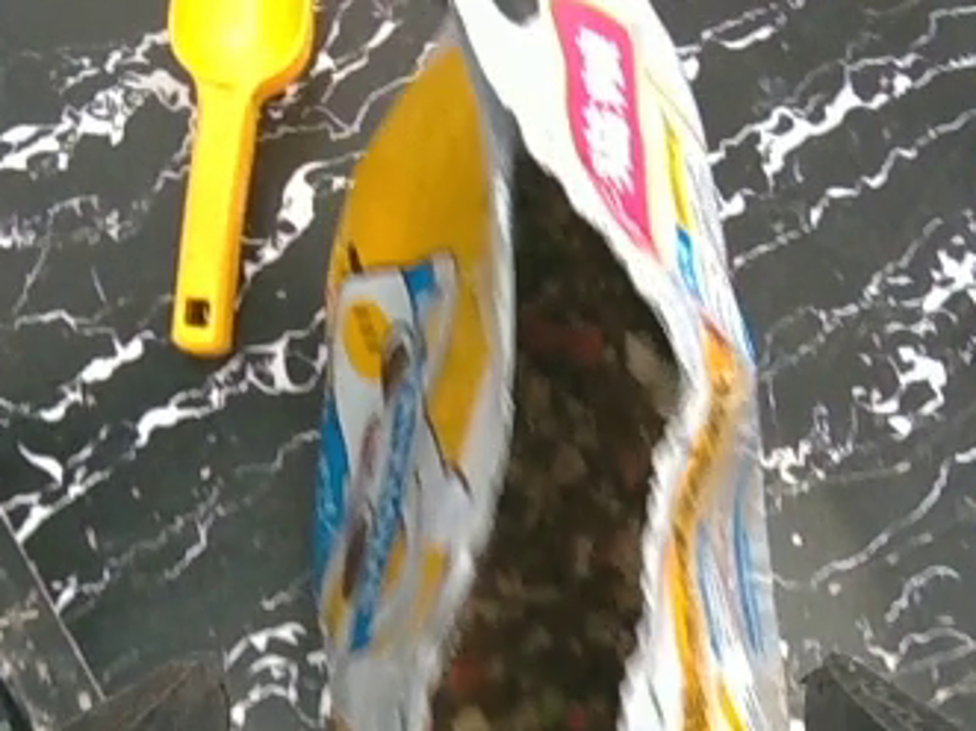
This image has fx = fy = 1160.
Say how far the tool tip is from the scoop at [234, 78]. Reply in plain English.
About 0.409 metres from the scoop at [234, 78].
